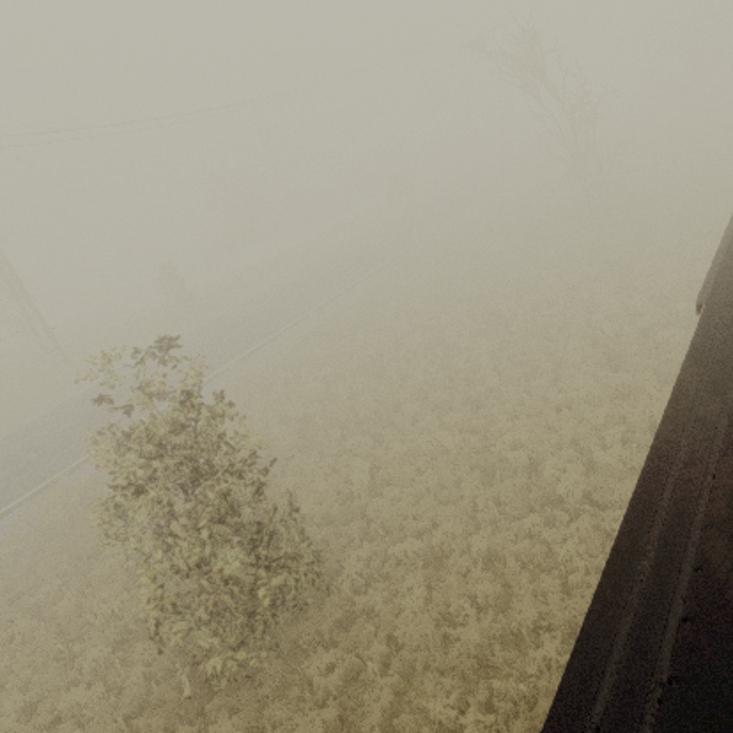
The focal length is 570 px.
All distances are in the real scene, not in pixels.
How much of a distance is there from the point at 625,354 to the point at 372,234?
25749mm

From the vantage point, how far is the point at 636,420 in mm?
12268

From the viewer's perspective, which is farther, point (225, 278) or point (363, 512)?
point (225, 278)

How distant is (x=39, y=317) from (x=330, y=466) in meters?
24.2

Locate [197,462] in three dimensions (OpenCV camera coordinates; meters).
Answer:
(-2.49, 1.40, 9.21)

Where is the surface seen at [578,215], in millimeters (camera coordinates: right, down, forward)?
(10991, -7902, 27548)

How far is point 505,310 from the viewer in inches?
770

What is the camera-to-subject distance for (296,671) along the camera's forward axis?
1064 centimetres

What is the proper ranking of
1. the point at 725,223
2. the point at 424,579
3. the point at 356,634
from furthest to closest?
the point at 725,223, the point at 424,579, the point at 356,634

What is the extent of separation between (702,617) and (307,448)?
1476 centimetres

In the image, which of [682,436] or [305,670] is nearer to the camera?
[682,436]

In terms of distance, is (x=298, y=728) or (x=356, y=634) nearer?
(x=298, y=728)

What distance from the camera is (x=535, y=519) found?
11.0m

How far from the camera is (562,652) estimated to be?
8318mm

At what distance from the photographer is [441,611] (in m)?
10.3

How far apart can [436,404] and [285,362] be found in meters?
7.67

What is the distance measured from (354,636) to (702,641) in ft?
26.4

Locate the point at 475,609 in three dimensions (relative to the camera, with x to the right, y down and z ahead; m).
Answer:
(1.89, 4.03, 9.78)

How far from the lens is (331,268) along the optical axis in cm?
3332

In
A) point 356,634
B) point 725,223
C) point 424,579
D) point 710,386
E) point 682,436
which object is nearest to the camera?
point 682,436

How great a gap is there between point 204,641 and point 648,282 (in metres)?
16.0
